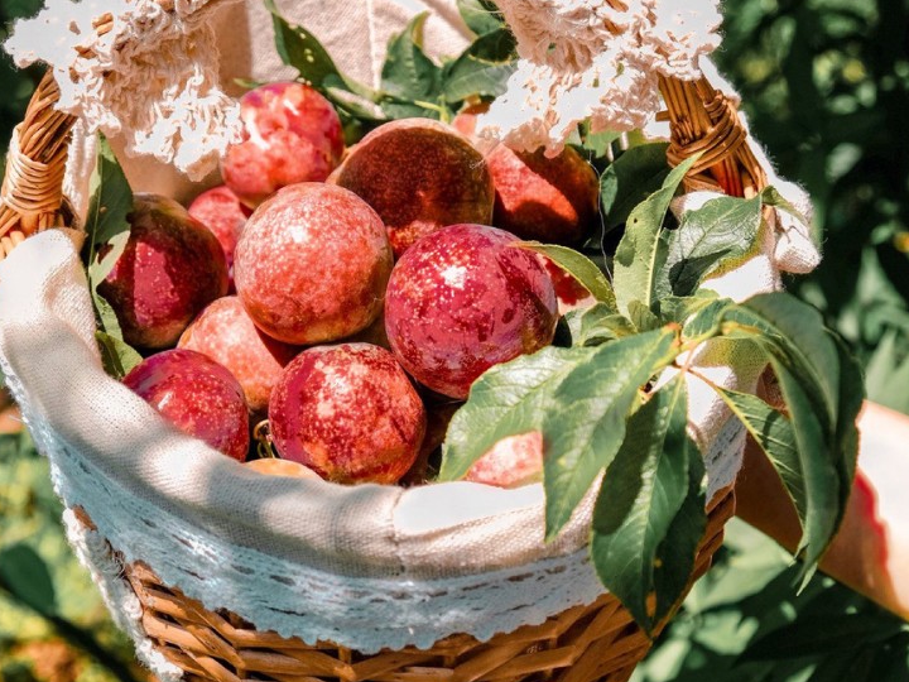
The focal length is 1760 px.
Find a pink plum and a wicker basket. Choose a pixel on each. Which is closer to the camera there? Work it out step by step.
Pink plum: pixel (312, 264), depth ≈ 65.4 cm
Wicker basket: pixel (408, 677), depth ≈ 56.3 cm
Compare the depths: 56.3 < 65.4
Answer: wicker basket
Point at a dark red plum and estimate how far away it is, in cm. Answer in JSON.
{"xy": [467, 306], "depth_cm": 62.6}
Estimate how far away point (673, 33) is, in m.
0.58
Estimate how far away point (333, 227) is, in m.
0.66
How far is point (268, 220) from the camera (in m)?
0.67
